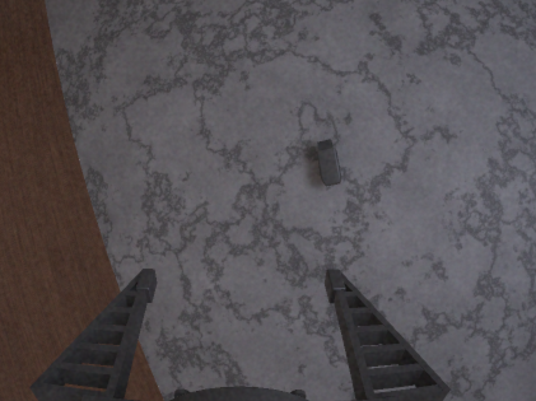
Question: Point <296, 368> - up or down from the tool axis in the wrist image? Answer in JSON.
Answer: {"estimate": "down"}

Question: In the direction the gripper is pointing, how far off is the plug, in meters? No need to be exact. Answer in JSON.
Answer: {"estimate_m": 0.20}

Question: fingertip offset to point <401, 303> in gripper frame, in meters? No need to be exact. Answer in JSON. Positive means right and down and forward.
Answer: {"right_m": 0.16, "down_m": 0.13, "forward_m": 0.11}

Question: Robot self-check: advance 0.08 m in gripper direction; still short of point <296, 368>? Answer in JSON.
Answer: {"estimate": true}

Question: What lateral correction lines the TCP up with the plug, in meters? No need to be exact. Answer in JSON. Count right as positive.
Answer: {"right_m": 0.09}

